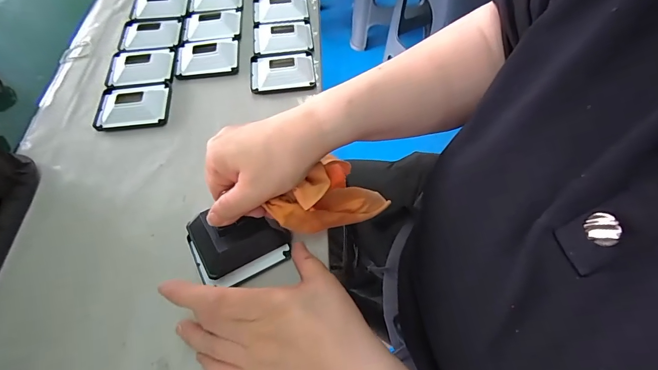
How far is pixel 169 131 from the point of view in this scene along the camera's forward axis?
41.4cm

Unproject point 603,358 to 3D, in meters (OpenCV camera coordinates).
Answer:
(0.123, 0.078, 0.154)

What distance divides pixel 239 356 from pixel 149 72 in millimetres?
366

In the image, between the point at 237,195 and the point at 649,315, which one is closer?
the point at 649,315

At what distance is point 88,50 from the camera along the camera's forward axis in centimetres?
49.2

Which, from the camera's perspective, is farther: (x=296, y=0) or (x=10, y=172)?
(x=296, y=0)

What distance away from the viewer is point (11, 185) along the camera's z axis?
0.363 meters

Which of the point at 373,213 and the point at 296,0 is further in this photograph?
the point at 296,0

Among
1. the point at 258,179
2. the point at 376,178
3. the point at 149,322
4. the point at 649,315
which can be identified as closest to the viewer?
the point at 649,315

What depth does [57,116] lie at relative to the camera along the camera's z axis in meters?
0.433

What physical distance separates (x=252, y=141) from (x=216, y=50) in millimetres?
268

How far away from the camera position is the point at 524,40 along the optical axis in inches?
8.40

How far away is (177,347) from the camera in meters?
0.286

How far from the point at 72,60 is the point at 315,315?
48.1cm

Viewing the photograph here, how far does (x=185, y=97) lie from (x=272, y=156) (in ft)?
0.839

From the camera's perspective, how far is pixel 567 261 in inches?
6.40

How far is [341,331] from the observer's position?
9.60 inches

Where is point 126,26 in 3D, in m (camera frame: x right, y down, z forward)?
(-0.284, -0.223, 0.518)

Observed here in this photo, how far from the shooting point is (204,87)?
460 millimetres

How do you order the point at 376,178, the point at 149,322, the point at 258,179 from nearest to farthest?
the point at 258,179
the point at 149,322
the point at 376,178

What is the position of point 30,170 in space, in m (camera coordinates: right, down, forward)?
(-0.306, -0.015, 0.378)

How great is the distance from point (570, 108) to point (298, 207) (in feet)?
0.628

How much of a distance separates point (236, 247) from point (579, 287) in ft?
0.781
